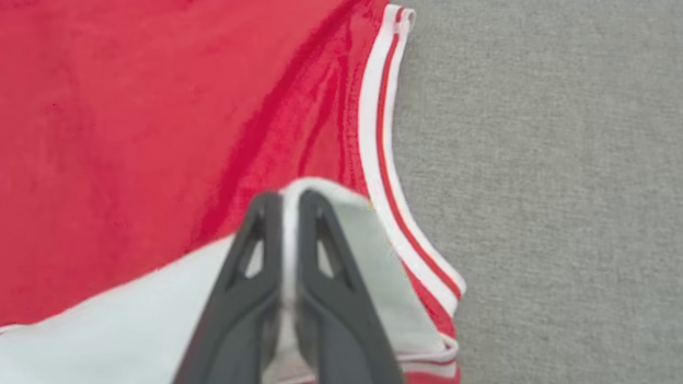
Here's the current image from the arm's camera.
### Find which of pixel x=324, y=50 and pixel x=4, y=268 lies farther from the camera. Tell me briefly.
It's pixel x=324, y=50.

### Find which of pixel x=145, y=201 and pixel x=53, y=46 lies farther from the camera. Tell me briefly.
It's pixel x=53, y=46.

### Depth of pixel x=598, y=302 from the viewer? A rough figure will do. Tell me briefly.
Maybe 219 millimeters.

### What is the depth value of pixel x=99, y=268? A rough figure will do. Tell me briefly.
It's 222 millimeters away.

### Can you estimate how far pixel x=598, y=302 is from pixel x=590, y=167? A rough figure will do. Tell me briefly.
Just about 61 millimeters.

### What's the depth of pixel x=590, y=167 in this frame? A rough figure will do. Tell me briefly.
That's 246 millimeters.

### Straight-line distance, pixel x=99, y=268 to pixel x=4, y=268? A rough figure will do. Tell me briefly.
I'd say 46 millimeters.

